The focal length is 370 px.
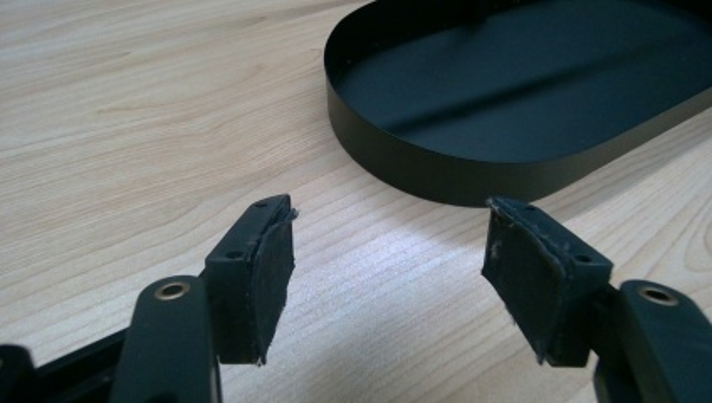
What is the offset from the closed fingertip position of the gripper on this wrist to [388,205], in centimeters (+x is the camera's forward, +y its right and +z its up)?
(5.1, 0.5, 0.6)

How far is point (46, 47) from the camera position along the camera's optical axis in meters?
0.235

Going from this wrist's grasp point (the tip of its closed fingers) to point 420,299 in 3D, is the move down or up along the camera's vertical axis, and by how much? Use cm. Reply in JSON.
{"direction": "down", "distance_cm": 3.0}

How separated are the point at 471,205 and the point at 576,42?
0.171 metres

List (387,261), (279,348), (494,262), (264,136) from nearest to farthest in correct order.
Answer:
(494,262), (279,348), (387,261), (264,136)

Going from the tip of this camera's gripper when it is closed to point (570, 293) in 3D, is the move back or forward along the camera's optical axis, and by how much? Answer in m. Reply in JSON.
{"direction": "back", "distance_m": 0.046}

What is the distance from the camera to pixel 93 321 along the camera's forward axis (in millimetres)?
131

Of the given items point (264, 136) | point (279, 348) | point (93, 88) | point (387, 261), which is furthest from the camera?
point (93, 88)

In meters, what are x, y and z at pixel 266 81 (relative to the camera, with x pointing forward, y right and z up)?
(0.217, -0.054, 0.072)

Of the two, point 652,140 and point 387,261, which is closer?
point 387,261

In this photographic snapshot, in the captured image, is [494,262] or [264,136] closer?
[494,262]

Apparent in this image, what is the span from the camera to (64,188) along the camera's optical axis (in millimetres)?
167

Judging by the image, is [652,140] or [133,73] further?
[133,73]

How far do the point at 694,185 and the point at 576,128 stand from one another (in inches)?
2.29

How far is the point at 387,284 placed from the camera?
142mm

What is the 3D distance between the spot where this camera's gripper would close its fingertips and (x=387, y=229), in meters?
0.044

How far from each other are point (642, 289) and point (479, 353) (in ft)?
0.243

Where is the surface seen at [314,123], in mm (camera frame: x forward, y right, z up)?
(196, -22, 42)

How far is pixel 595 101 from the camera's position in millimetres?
210

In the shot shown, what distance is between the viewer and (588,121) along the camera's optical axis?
200mm

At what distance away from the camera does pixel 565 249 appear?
0.232 feet

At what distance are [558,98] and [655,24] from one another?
132mm

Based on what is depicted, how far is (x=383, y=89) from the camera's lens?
212mm

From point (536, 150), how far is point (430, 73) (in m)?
0.080

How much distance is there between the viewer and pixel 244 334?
71 mm

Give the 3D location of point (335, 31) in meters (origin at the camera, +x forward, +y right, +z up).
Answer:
(0.195, -0.011, 0.092)

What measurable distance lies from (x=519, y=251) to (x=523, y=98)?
159 millimetres
